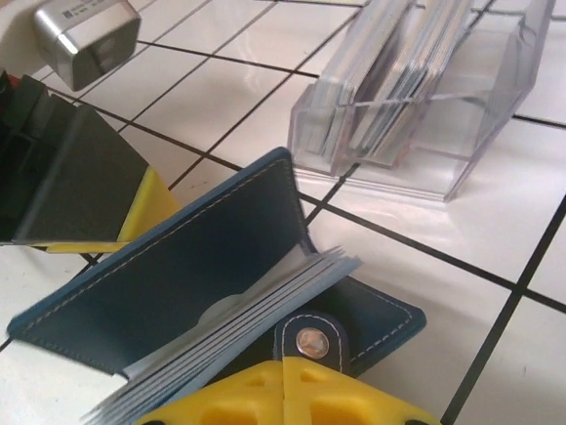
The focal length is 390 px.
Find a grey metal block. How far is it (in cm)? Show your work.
Pixel: (85, 39)
Edge pixels: (38, 45), (135, 45)
Span in the image = 135 - 38 = 97 px
Physical span ≈ 4.5 cm
Distance = focal length · physical span / span in the image = 390 · 4.5 / 97 = 18.1 cm
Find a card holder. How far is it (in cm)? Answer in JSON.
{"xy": [456, 118], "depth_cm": 22.0}
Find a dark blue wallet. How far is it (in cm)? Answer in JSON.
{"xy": [187, 275], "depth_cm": 13.7}
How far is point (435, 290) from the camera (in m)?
0.163
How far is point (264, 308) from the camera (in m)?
0.111
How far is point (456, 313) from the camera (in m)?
0.156
